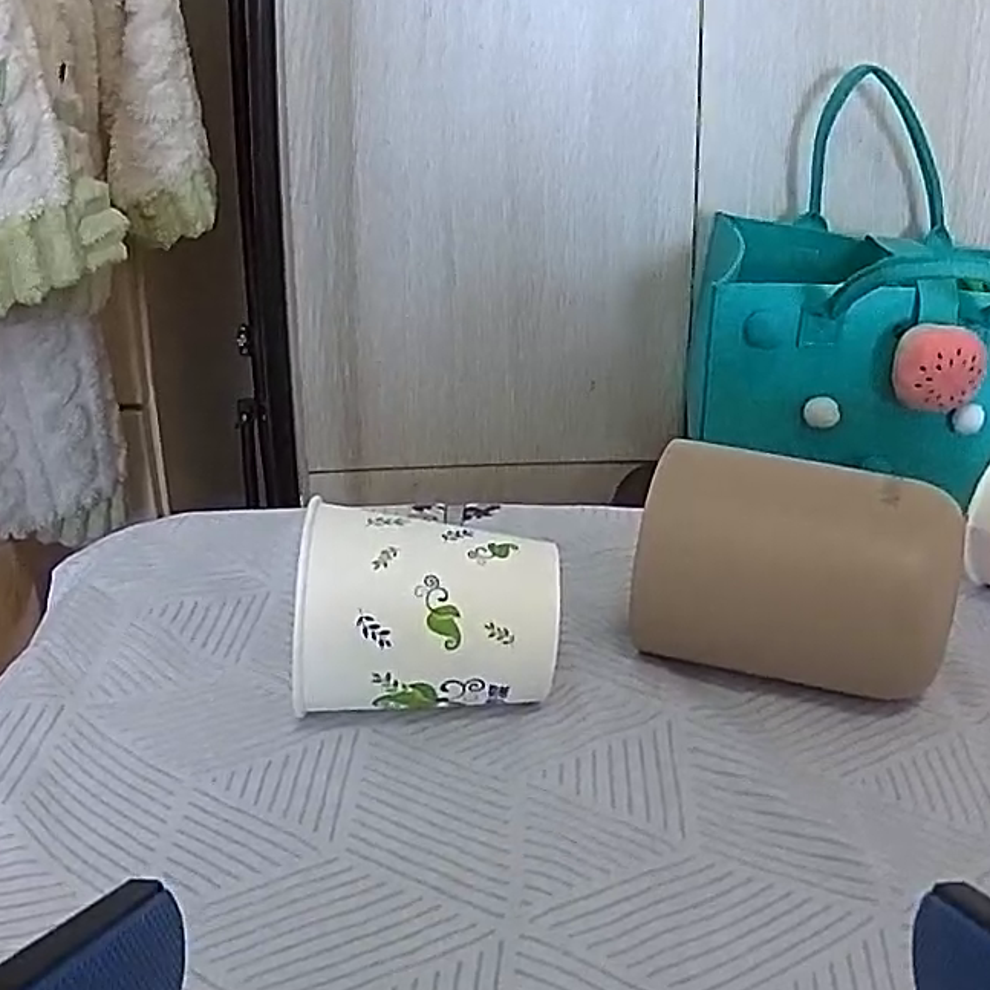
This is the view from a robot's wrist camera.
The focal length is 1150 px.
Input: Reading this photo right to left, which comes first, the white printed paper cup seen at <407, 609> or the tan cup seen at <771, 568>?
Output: the tan cup
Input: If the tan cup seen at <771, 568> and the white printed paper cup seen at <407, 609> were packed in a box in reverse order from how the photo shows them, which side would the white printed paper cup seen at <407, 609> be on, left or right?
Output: right
